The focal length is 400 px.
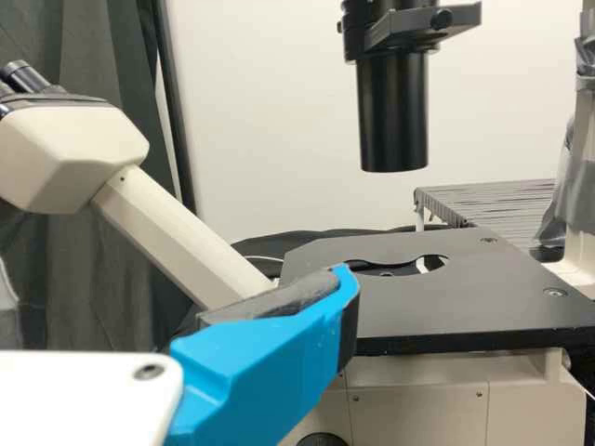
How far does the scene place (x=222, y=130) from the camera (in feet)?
4.227

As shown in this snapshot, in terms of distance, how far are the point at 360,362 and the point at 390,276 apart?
0.066 metres

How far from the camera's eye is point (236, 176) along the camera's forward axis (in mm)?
1322

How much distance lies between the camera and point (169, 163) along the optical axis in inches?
51.79

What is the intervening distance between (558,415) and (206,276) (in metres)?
0.251

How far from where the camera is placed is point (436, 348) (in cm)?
21.8

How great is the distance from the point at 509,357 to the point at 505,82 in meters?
1.118

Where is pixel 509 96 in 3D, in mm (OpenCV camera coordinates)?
(611, -368, 1181)

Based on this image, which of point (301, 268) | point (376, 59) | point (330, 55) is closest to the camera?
point (376, 59)

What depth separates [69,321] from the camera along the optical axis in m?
1.002

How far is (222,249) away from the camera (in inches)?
12.16

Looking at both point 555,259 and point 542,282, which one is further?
point 555,259

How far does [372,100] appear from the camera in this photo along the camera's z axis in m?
0.250

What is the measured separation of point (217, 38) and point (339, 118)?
0.436 metres

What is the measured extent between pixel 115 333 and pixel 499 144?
1229 mm

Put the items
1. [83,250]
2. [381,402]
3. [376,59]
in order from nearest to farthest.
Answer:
[376,59] → [381,402] → [83,250]

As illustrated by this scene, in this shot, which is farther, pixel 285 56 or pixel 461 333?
pixel 285 56

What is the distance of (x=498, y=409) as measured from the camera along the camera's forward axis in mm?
263

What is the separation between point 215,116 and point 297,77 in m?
0.282

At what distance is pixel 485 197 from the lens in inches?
24.73

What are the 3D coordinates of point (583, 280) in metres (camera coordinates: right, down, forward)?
(0.194, 0.039, 0.279)

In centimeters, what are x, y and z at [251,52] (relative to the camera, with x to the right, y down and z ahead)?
(-13.7, -51.1, 121.8)

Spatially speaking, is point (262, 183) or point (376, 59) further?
point (262, 183)
